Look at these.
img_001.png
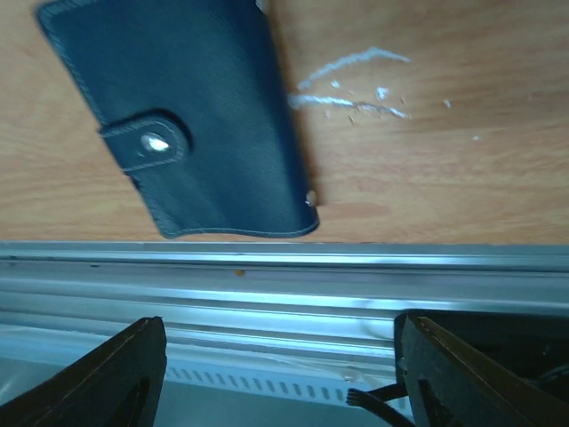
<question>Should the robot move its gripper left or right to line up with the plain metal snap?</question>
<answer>left</answer>
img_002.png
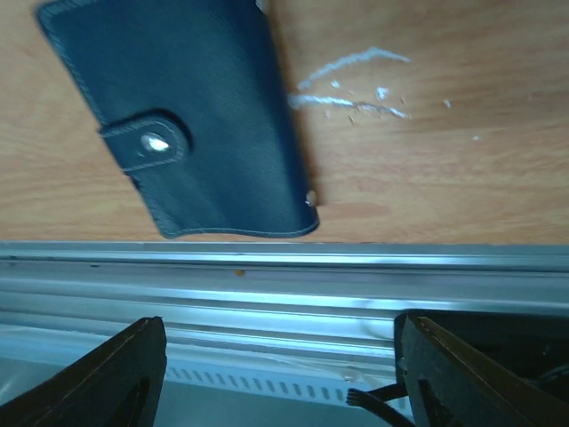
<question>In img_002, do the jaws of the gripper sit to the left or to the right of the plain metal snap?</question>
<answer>right</answer>
